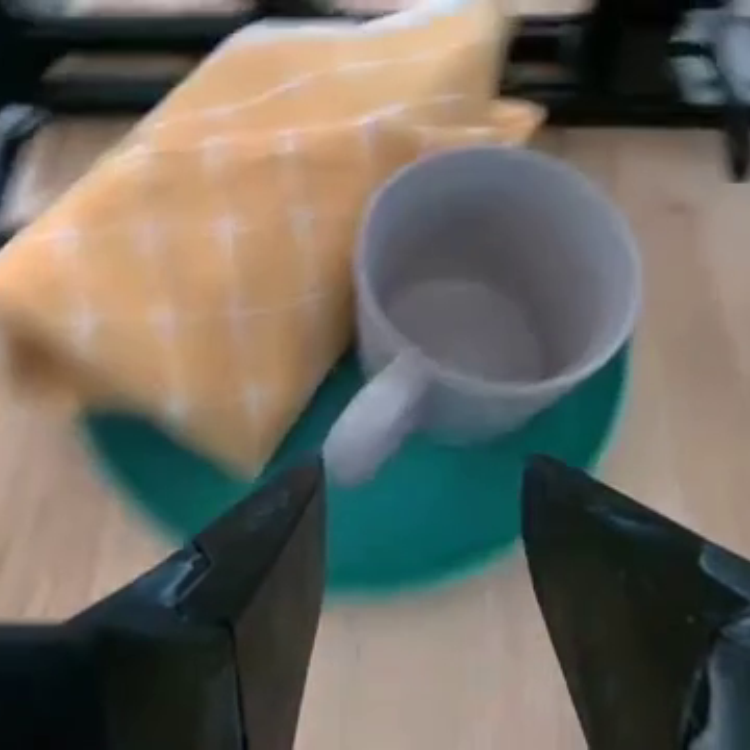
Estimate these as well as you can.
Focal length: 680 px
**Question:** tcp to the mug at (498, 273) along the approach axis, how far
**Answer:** Approx. 222 millimeters.

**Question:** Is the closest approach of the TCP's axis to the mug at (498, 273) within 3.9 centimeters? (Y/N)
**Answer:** N

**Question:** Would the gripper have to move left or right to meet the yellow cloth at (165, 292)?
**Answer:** The yellow cloth at (165, 292)? left.

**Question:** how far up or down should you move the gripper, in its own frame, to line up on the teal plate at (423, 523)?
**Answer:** Move 116 millimeters down.

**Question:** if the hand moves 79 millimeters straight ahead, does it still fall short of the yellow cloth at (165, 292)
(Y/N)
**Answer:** Y

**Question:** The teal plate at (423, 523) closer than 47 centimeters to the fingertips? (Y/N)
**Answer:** Y

